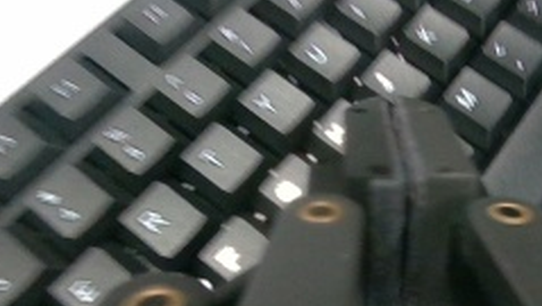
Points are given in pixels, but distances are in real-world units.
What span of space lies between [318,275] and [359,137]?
1.41 inches

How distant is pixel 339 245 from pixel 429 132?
3.3 cm

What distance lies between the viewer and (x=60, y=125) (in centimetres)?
12.6

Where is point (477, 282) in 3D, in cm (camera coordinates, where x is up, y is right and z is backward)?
(-1.9, 3.0, -6.7)

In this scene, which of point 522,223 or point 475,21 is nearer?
point 522,223

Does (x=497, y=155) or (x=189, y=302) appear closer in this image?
(x=189, y=302)

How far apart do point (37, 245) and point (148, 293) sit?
0.194 feet

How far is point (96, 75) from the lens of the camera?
132mm

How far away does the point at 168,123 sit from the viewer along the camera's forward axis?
0.127 metres

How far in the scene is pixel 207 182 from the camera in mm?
115

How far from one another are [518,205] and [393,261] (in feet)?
0.075

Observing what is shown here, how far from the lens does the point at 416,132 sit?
8.9cm

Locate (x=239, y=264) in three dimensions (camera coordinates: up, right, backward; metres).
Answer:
(-0.024, -0.006, -0.105)

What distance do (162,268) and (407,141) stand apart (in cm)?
5.9

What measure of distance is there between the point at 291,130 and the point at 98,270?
5.1 centimetres

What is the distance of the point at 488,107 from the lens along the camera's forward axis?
0.116 m

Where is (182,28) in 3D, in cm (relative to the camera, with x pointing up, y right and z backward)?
(3.2, -2.2, -13.4)

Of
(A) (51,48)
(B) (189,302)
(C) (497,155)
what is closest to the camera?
(B) (189,302)

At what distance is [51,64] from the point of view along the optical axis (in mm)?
134

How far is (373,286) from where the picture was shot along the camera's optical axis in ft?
0.275

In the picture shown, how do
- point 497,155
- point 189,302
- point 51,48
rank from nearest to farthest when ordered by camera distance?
point 189,302 < point 497,155 < point 51,48

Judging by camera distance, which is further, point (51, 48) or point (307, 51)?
point (51, 48)

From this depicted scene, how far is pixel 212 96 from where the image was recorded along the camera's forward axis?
0.406ft
